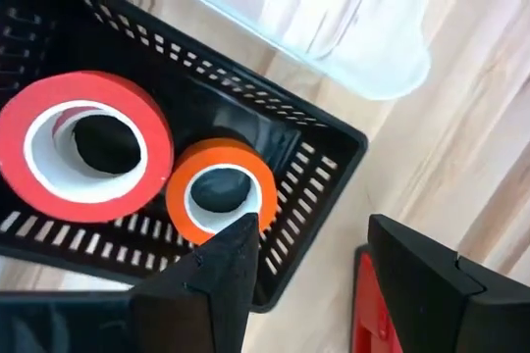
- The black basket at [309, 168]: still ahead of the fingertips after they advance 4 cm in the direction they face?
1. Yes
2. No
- 1
